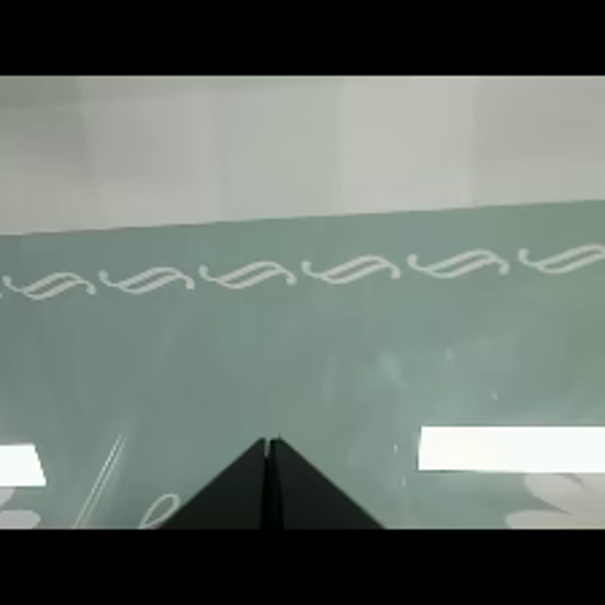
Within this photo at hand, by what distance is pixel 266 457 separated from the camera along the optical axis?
0.587 ft

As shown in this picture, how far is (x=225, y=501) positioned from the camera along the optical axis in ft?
0.476
